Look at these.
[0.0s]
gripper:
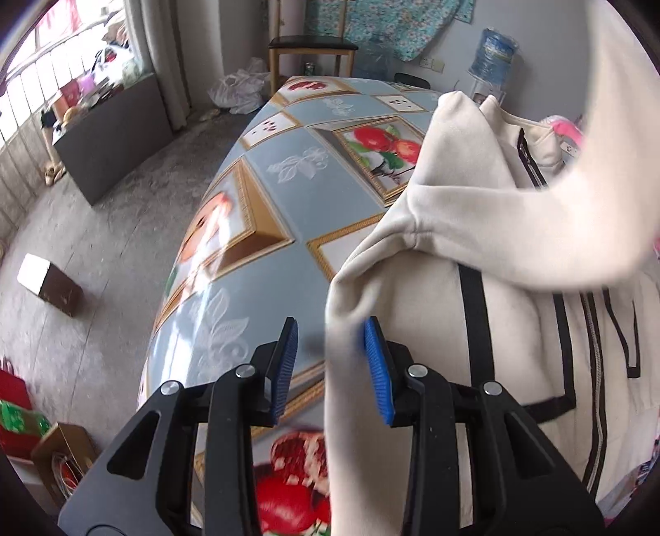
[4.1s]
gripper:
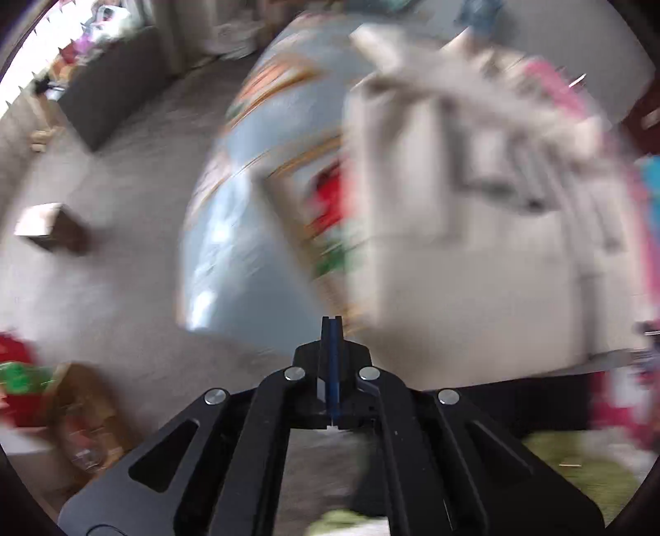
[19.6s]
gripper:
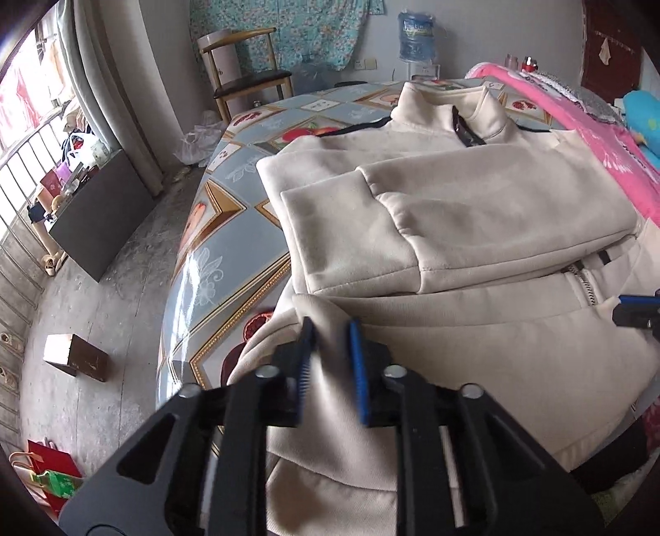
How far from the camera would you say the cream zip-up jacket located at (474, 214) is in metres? ~0.172 meters
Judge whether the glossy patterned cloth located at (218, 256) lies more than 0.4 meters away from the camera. No
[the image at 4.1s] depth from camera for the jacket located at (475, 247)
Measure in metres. ~0.165 meters
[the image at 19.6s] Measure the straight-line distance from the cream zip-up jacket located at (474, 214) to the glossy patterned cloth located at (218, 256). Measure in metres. ~0.213 meters
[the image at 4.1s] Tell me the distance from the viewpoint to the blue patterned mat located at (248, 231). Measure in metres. ~0.161 meters
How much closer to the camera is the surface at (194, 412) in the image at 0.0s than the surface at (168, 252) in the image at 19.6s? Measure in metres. 0.855 meters
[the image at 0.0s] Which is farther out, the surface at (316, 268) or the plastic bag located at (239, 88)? The plastic bag located at (239, 88)
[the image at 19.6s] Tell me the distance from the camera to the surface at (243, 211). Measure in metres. ~0.235 meters
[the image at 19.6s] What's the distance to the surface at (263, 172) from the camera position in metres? ~0.246 meters
